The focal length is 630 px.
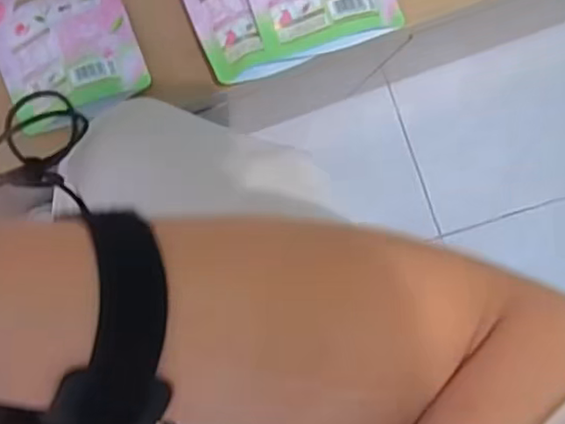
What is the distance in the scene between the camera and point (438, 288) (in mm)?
223

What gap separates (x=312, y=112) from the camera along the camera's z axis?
963mm

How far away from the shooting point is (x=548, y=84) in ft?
3.50

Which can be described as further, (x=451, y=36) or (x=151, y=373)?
(x=451, y=36)

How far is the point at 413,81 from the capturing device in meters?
1.00

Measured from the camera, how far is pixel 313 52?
570mm

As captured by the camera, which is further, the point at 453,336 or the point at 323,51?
the point at 323,51

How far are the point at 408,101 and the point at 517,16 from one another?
0.20 metres

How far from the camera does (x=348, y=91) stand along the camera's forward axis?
0.97m

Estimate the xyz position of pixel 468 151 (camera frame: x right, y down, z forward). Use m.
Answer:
(0.272, -0.093, 1.035)

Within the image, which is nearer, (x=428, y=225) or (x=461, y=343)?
(x=461, y=343)

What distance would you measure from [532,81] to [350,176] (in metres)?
0.32

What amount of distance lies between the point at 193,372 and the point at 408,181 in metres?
0.85

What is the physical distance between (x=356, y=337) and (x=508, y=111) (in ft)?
3.01

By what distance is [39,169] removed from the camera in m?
0.50

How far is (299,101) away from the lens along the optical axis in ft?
3.08

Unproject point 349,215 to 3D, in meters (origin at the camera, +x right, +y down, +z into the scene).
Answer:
(0.093, 0.004, 0.989)

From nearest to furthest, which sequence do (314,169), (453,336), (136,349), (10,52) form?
(136,349), (453,336), (10,52), (314,169)

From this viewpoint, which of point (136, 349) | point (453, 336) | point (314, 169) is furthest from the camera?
point (314, 169)

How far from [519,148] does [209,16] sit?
0.66m

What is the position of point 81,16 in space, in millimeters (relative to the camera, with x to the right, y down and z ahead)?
(-182, -179, 552)

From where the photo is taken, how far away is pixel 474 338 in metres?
0.22

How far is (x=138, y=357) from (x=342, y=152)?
0.83m
